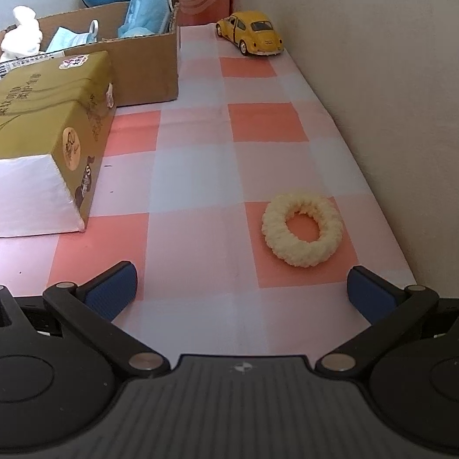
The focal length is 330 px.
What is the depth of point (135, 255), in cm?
16.0
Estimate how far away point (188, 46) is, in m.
0.369
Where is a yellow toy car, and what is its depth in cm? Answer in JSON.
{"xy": [250, 31], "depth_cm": 33.6}
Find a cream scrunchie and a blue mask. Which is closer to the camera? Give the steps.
Cream scrunchie: at (297, 252), depth ≈ 15.3 cm
Blue mask: at (63, 39), depth ≈ 26.0 cm
Compare the depths: 15.3 < 26.0
Closer: cream scrunchie
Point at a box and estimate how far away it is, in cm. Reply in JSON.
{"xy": [19, 169], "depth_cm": 13.0}
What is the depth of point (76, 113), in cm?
16.3
